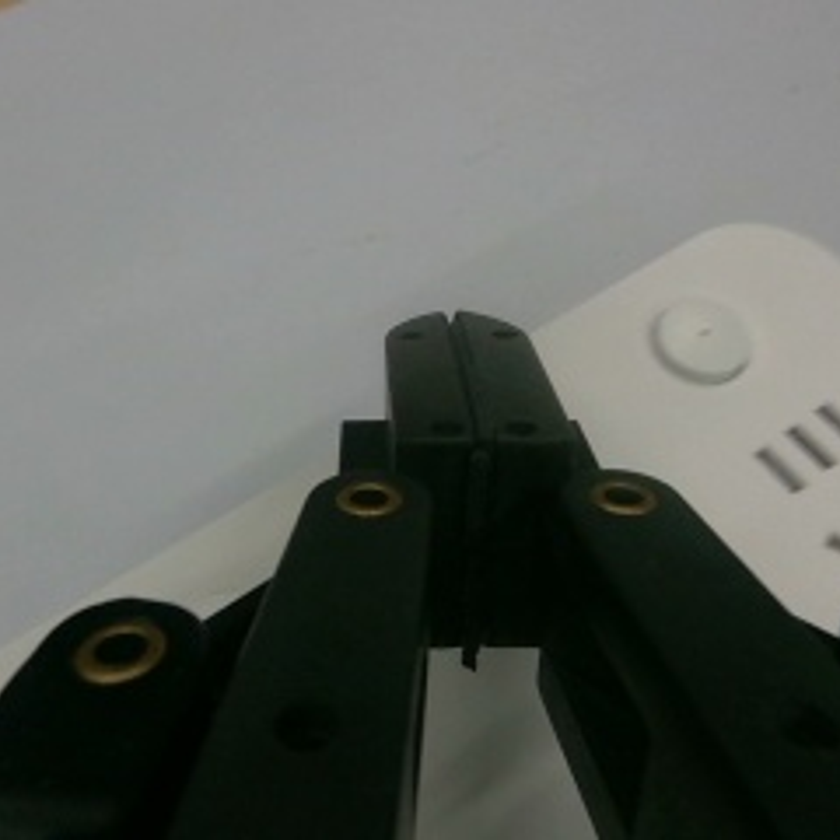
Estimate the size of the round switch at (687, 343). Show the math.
Physical span ≈ 1.5 cm
Edge pixels: (652, 343), (750, 343)
Span in the image = 750 − 652 = 98 px
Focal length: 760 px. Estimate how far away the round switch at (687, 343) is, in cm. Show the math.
Distance from the camera = focal length × physical span / span in the image = 760 × 1.5 / 98 = 11.6 cm
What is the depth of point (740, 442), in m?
0.113
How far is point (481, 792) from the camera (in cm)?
11.0
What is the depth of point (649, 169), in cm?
18.2
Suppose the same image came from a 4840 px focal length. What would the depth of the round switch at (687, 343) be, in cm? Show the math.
Distance from the camera = focal length × physical span / span in the image = 4840 × 1.5 / 98 = 74.1 cm
